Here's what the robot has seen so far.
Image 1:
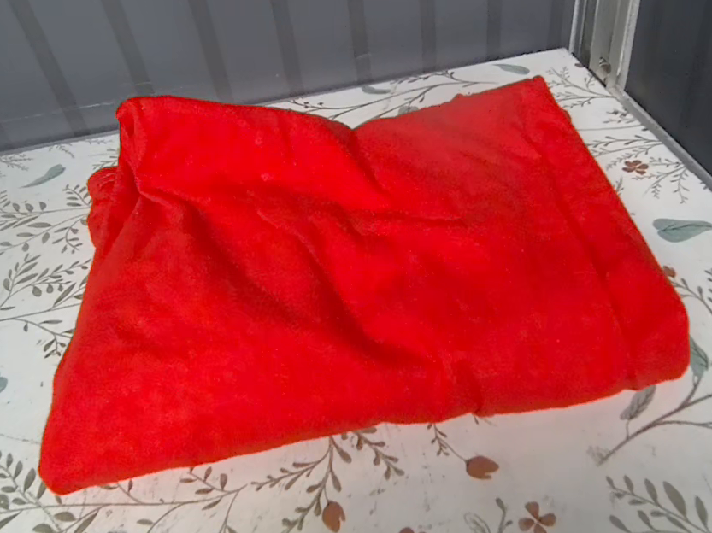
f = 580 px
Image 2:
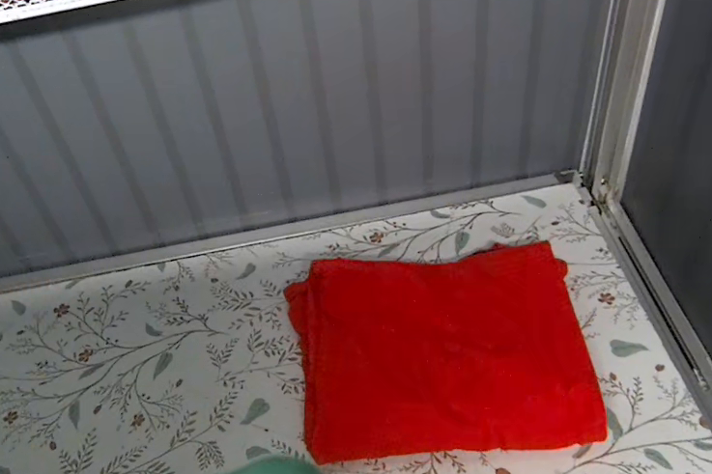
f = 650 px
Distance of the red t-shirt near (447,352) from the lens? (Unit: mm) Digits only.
583
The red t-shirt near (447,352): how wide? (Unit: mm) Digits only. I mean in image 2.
174
